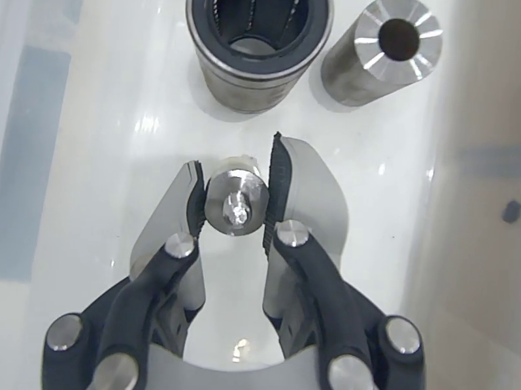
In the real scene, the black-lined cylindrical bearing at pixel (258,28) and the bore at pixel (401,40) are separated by 7 cm, point to point.
